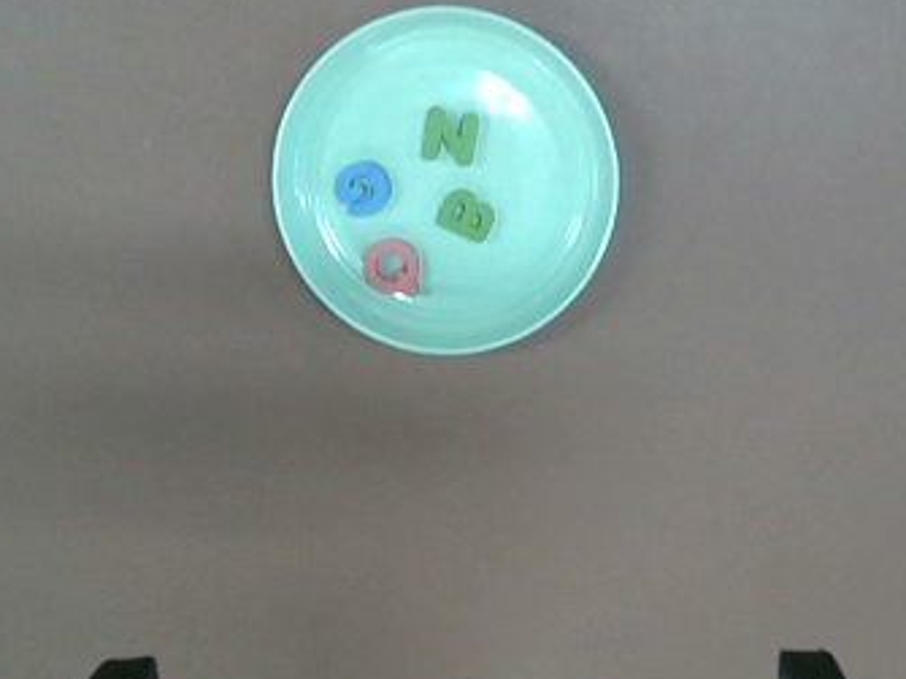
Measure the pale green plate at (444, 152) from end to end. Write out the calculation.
Actual size ≈ 19.8 cm
Edge pixels: (446, 9), (446, 353)
Size in pixels = 353 - 9 = 344 px
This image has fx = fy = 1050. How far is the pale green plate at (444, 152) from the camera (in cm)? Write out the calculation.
Distance from the camera = focal length · actual size / size in pixels = 1050 · 19.8 / 344 = 60.4 cm
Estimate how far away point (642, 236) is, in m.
0.625
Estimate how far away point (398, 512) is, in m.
0.658
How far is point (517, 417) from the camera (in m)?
0.646
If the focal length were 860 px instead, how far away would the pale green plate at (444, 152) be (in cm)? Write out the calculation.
Distance from the camera = focal length · actual size / size in pixels = 860 · 19.8 / 344 = 49.5 cm
